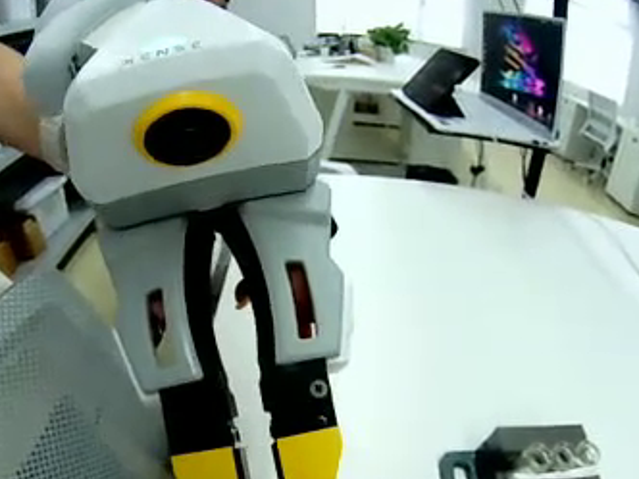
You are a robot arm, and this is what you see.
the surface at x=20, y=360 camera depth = 0.17 m
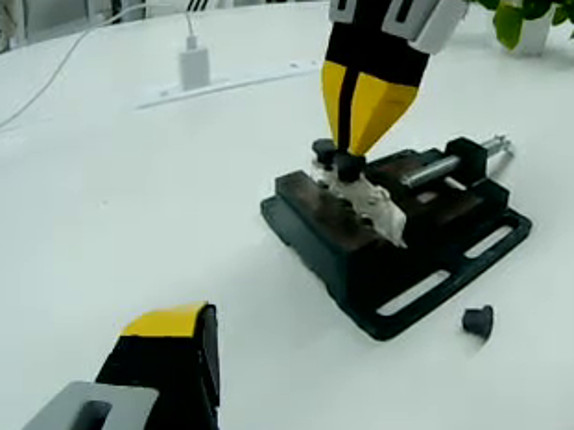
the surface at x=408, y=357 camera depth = 0.18 m
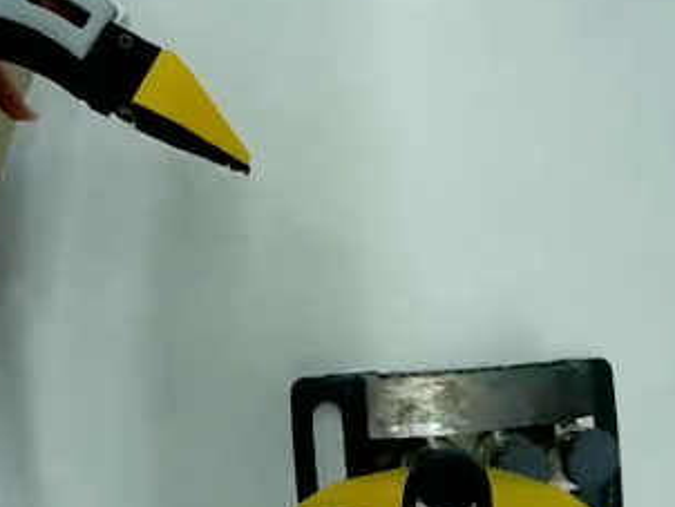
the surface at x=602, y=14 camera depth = 0.24 m
